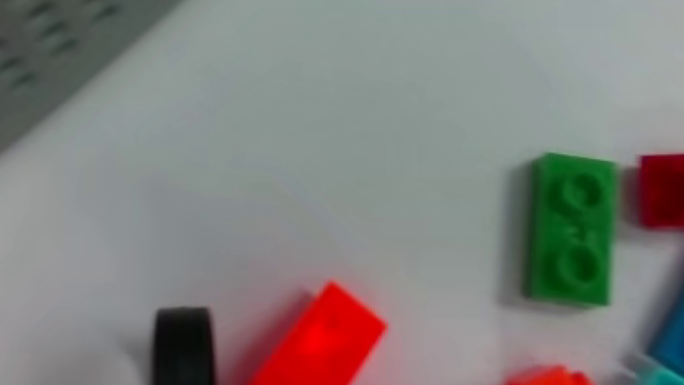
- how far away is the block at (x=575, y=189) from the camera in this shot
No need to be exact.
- 22 cm
